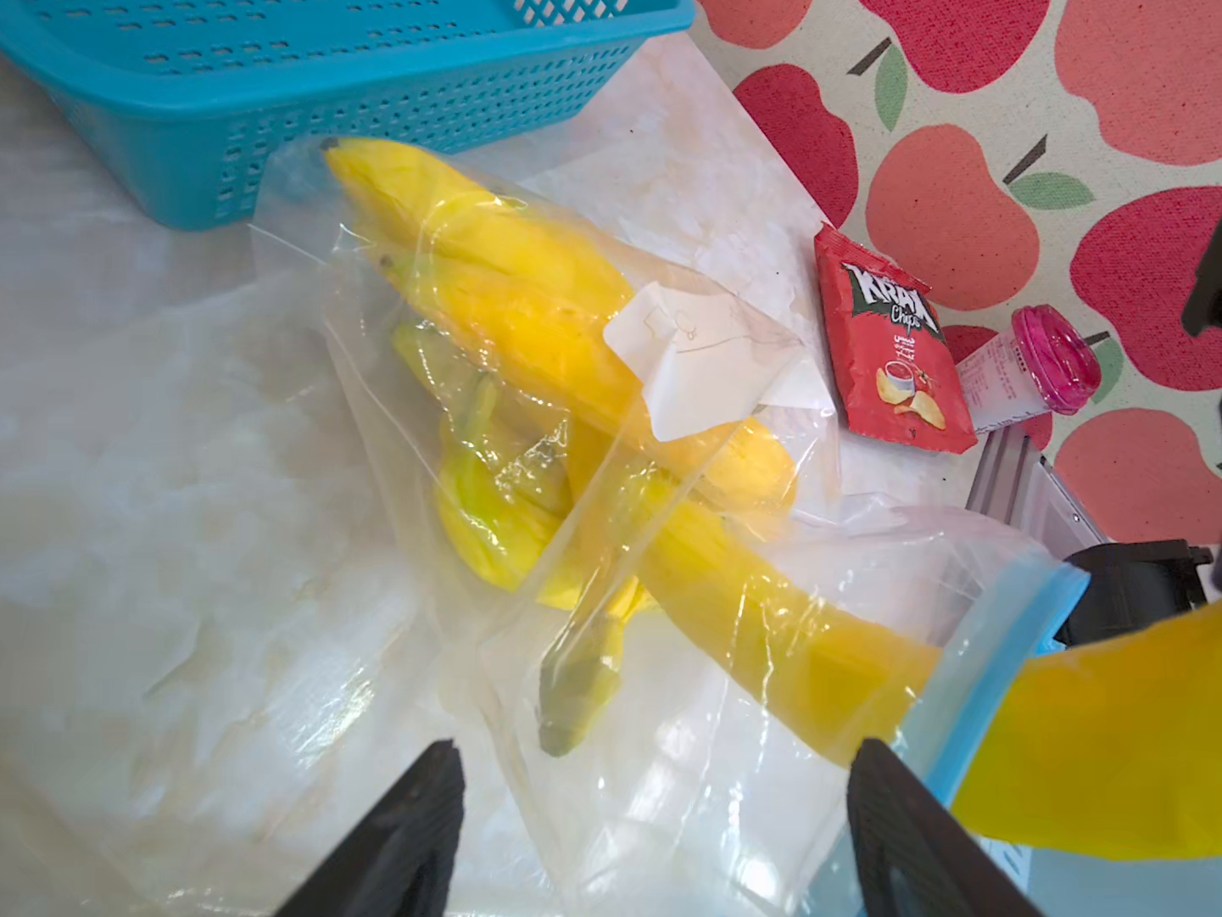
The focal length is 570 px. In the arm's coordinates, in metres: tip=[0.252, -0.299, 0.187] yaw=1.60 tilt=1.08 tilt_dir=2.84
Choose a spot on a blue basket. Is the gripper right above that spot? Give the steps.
Blue basket: at (199, 53)
Spot straight below the gripper: (432, 778)
Offset right in the picture ≈ -0.171 m
Offset up in the picture ≈ 0.300 m
Picture right, in the arm's axes = (cos(yaw), sin(yaw)) = (cos(1.60), sin(1.60)) = (-0.029, 1.000)
Picture up, in the arm's axes = (-sin(yaw), cos(yaw)) = (-1.000, -0.029)
Move = offset right · picture right + offset up · picture up = -0.171 · (-0.029, 1.000) + 0.300 · (-1.000, -0.029) = (-0.295, -0.180) m
Goal = tip + move = (0.252, -0.299) + (-0.295, -0.180) = (-0.043, -0.479) m
Length of the move = √((-0.295)² + (-0.180)²) = 0.346 m
Lined up (within 0.02 m)? 0.346 ≥ 0.02, so no
